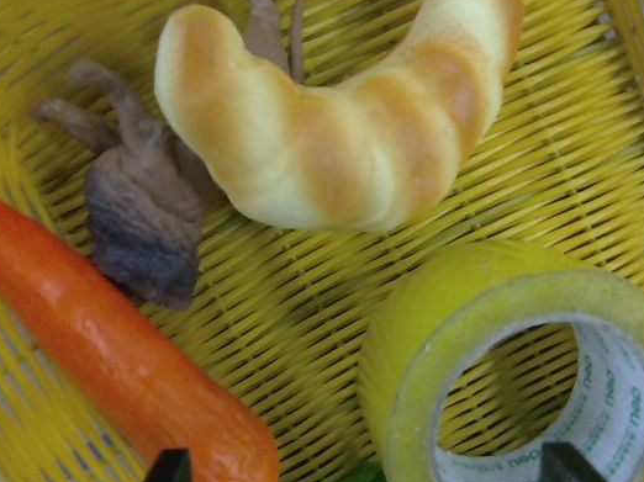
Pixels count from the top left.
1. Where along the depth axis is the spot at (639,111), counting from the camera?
22.7 centimeters
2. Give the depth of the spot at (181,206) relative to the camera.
18.0 centimeters
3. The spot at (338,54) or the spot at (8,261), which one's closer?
the spot at (8,261)
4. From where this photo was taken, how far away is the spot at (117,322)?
18.2 centimeters
